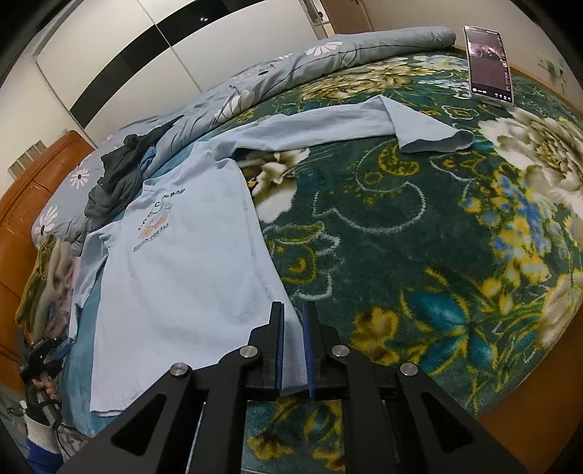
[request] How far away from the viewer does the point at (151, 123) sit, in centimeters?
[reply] 113.3 cm
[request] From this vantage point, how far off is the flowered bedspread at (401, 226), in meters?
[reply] 0.147 m
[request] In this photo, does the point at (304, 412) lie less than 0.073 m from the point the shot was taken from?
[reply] No
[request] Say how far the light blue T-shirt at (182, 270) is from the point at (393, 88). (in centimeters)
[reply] 41.5 cm
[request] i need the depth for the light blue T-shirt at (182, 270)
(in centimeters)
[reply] 21.6 cm
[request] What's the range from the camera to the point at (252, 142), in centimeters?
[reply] 28.9 cm
